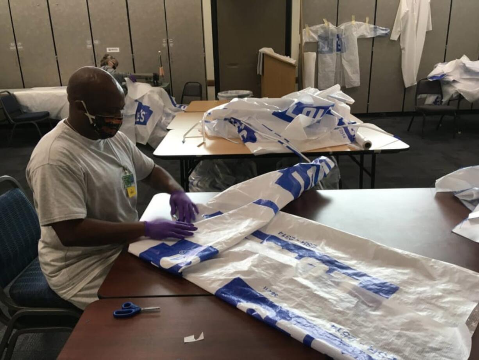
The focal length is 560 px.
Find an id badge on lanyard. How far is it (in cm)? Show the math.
Pixel: (129, 183)
Opposite edges: (125, 168), (133, 197)
Size in the image = sqrt((133 - 125)^2 + (197 - 168)^2) = 30 px
True size: about 12.7 cm
Depth = focal length * true size / size in the image = 560 * 12.7 / 30 = 237.1 cm
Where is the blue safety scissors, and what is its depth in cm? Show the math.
Pixel: (131, 310)
Opposite edges: (113, 312), (159, 306)
Size in the image = sqrt((159 - 113)^2 + (312 - 306)^2) = 46 px
True size: about 14.5 cm
Depth = focal length * true size / size in the image = 560 * 14.5 / 46 = 176.5 cm
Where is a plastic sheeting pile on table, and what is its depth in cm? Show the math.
Pixel: (287, 121)
Opposite edges: (204, 124), (389, 134)
Size in the image = sqrt((389 - 204)^2 + (134 - 124)^2) = 185 px
True size: about 114.7 cm
Depth = focal length * true size / size in the image = 560 * 114.7 / 185 = 347.2 cm
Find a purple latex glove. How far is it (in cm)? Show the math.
Pixel: (168, 229)
Opposite edges: (144, 228), (197, 229)
Size in the image = sqrt((197 - 144)^2 + (229 - 228)^2) = 53 px
True size: about 19.5 cm
Depth = focal length * true size / size in the image = 560 * 19.5 / 53 = 206.0 cm
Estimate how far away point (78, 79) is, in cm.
213.7
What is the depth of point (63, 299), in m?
2.21
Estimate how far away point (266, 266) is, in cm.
190.3
